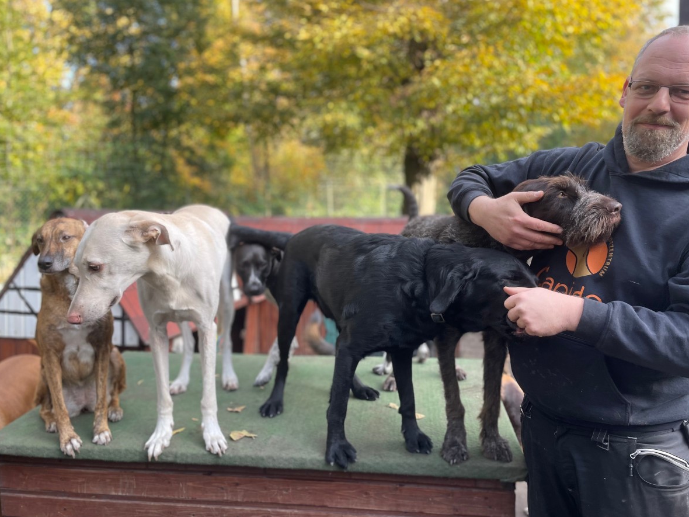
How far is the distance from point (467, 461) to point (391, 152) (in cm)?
1011

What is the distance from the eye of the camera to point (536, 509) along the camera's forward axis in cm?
245

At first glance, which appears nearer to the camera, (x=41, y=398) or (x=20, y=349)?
(x=41, y=398)

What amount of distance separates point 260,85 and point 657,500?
13265 mm

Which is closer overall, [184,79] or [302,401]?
[302,401]

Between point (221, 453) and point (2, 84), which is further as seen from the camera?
point (2, 84)

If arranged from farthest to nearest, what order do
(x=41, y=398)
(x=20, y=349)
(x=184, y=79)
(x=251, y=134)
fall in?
(x=251, y=134)
(x=184, y=79)
(x=20, y=349)
(x=41, y=398)

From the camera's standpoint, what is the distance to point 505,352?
9.37 feet

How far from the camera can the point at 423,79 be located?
10597 millimetres

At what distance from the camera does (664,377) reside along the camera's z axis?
6.77ft

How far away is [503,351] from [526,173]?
2.98 feet

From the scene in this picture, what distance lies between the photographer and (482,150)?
1258cm

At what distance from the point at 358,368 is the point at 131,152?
12037mm

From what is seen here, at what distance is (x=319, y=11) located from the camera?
12045mm

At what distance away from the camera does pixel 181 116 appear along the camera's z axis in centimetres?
1514

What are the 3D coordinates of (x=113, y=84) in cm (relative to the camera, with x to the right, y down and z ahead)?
(-614, -463, 1480)

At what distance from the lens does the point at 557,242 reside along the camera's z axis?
2.35m

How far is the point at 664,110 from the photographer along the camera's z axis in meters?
2.07

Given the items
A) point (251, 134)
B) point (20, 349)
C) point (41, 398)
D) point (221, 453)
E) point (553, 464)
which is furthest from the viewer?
point (251, 134)

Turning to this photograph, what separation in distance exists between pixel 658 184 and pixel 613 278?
16.0 inches

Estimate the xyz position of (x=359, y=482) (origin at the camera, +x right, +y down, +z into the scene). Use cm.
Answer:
(8, 119, 295)

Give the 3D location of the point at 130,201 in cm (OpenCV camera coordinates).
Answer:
(-555, -147, 1445)

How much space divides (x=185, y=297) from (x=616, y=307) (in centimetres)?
212
